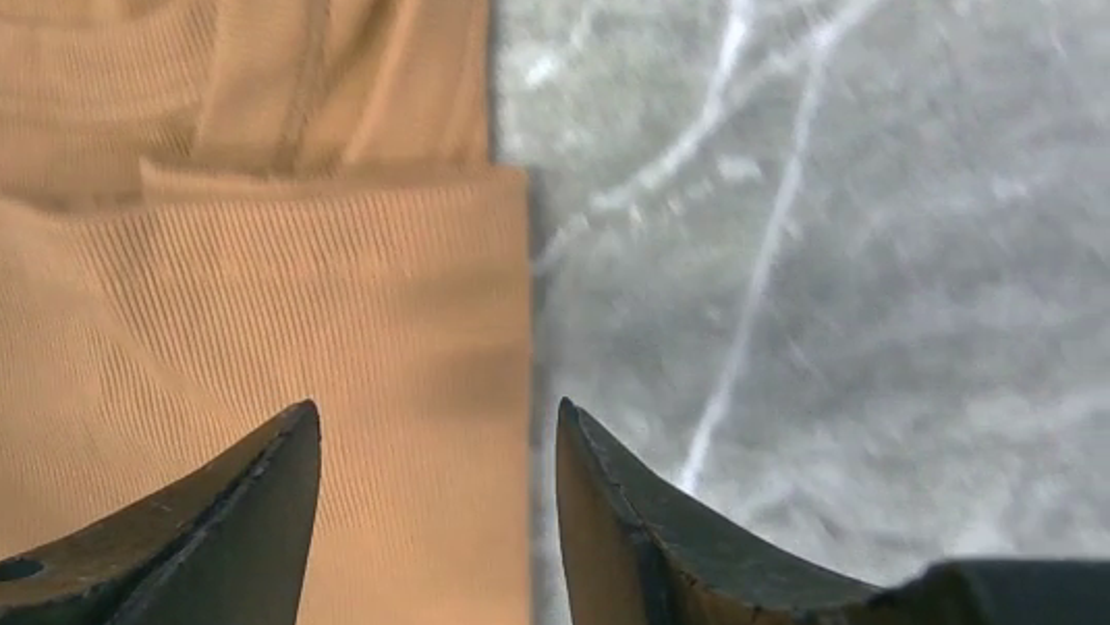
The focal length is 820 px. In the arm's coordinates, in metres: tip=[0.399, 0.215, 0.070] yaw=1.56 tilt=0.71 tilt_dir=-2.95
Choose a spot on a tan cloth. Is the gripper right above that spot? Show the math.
Tan cloth: pixel (140, 177)
Where the gripper would land: (472, 370)
Gap right in the image ≈ -0.084 m
Gap up in the image ≈ 0.044 m
Image right, in the arm's axes = (cos(yaw), sin(yaw)) = (cos(1.56), sin(1.56)) = (0.011, 1.000)
Image up, in the arm's axes = (-sin(yaw), cos(yaw)) = (-1.000, 0.011)
Move = gap right * image right + gap up * image up = -0.084 * (0.011, 1.000) + 0.044 * (-1.000, 0.011) = (-0.045, -0.084) m
New position = tip + move = (0.399, 0.215) + (-0.045, -0.084) = (0.354, 0.131) m
Distance to move = sqrt((-0.045)^2 + (-0.084)^2) = 0.095 m
Lined up (within 0.02 m)? 0.095 >= 0.02, so no
